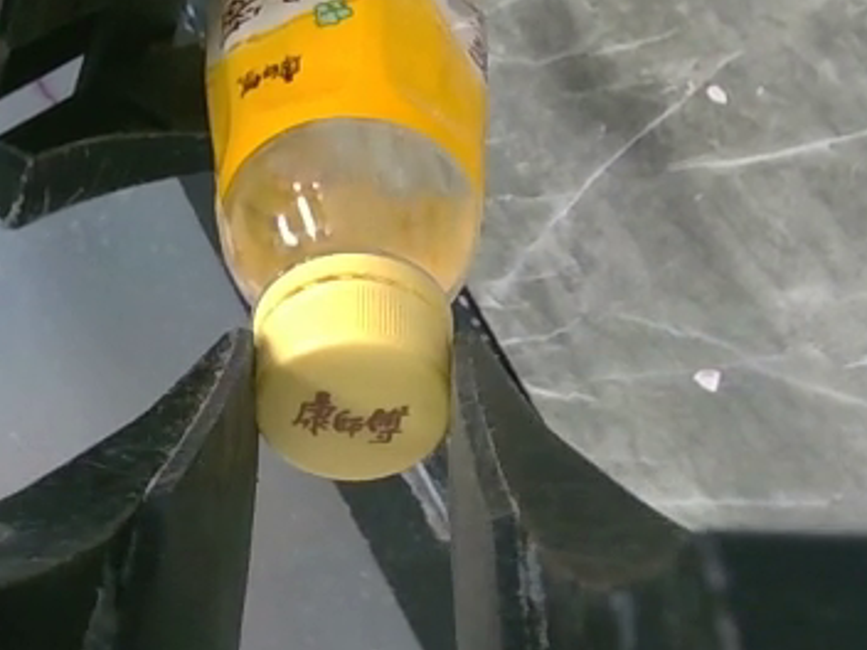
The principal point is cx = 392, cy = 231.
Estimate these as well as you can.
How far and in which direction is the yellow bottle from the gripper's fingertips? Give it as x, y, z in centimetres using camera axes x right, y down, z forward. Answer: (-0.3, -5.5, 3.9)
